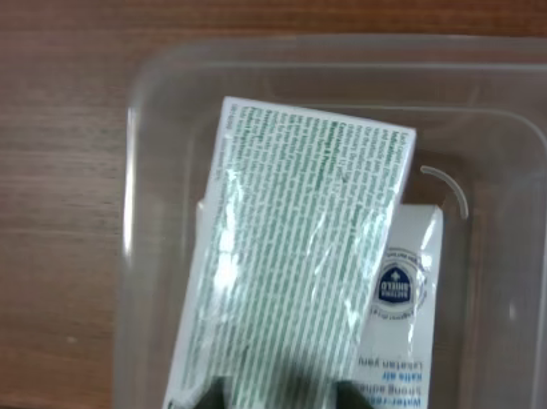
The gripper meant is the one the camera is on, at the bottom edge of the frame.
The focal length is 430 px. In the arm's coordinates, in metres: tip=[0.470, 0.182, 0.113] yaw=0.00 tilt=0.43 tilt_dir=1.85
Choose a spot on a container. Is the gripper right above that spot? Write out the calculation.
Container: at (523, 108)
Where the gripper would land: (324, 303)
Gap right in the picture ≈ 0.093 m
Gap up in the picture ≈ 0.094 m
Picture right, in the arm's axes = (cos(yaw), sin(yaw)) = (cos(0.00), sin(0.00)) = (1.000, 0.000)
Picture up, in the arm's axes = (-sin(yaw), cos(yaw)) = (0.000, 1.000)
Move = gap right × picture right + gap up × picture up = 0.093 × (1.000, 0.000) + 0.094 × (0.000, 1.000) = (0.093, 0.094) m
Goal = tip + move = (0.470, 0.182) + (0.093, 0.094) = (0.563, 0.276) m
Length of the move = √(0.093² + 0.094²) = 0.132 m
Lined up (within 0.02 m)? 0.132 ≥ 0.02, so no
